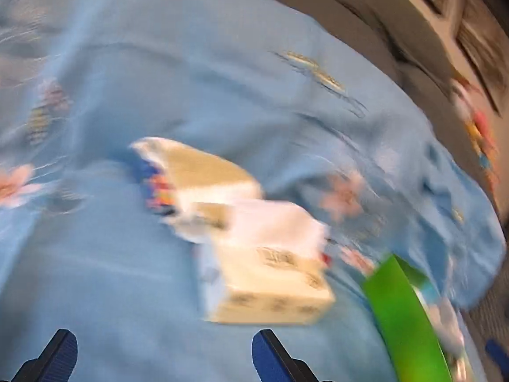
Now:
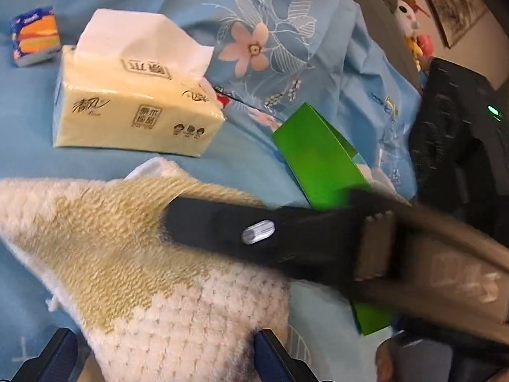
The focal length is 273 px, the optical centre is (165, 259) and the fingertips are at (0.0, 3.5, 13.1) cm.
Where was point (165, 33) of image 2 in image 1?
[292, 221]
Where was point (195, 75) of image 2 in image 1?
[312, 256]
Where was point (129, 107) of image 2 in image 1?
[269, 300]
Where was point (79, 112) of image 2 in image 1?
[234, 304]
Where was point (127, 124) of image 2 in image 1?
[265, 309]
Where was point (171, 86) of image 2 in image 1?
[298, 277]
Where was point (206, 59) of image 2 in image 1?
[319, 237]
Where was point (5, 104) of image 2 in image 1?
[154, 265]
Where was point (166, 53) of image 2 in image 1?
[291, 239]
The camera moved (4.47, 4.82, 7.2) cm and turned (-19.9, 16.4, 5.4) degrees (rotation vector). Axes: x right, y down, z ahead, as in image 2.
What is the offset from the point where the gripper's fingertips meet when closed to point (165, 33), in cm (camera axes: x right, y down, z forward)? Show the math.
In image 1: (292, 221)
Lens distortion: too large to triangulate
Depth by eye ≈ 16.3 cm
Right of the camera ≈ 0.0 cm
Down from the camera ≈ -18.1 cm
From the fingertips = (right, down, depth) - fingertips = (0.0, -18.1, 16.3) - (0.0, 3.5, 13.1) = (0.0, -21.6, 3.2) cm
Would closing now pinch that exact spot? no
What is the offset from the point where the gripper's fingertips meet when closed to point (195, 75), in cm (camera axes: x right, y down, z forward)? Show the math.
In image 1: (312, 256)
Lens distortion: too large to triangulate
Depth by eye ≈ 19.2 cm
Right of the camera ≈ 2.6 cm
Down from the camera ≈ -15.6 cm
From the fingertips = (right, down, depth) - fingertips = (2.6, -15.6, 19.2) - (0.0, 3.5, 13.1) = (2.6, -19.1, 6.1) cm
Would closing now pinch that exact spot? no
